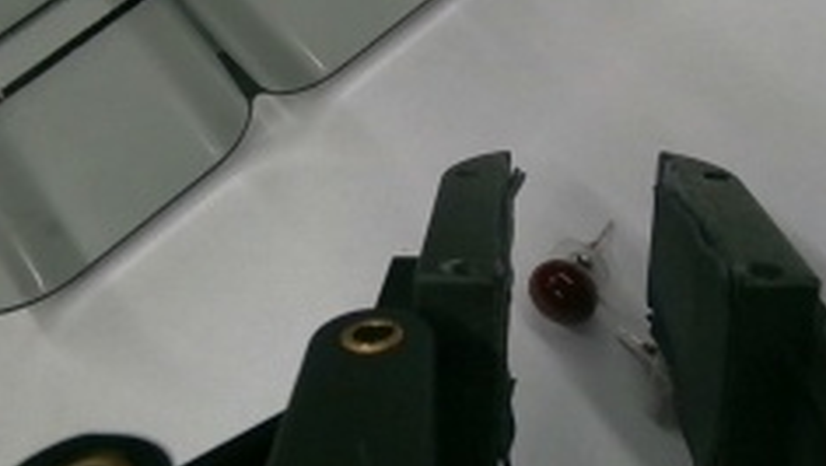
Planning a pinch grasp on the small red bead: how wide is it?

Around 0.4 inches, I'd say.

